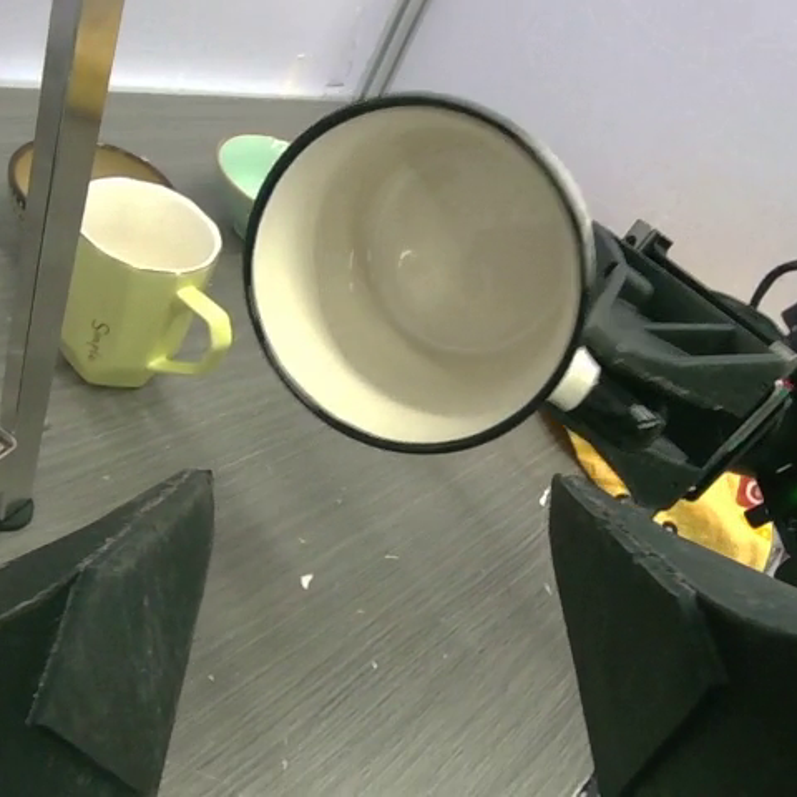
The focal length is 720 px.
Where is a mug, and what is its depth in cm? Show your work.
Pixel: (150, 239)
Edge pixels: (136, 385), (174, 190)
Span in pixels = sqrt((174 - 136)^2 + (385 - 190)^2) = 199 px
Actual span: about 12.2 cm
Depth = focal length * actual span / span in pixels = 720 * 12.2 / 199 = 44.1 cm
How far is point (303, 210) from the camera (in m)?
0.18
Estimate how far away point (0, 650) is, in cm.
6.9
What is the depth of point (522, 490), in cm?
56.9
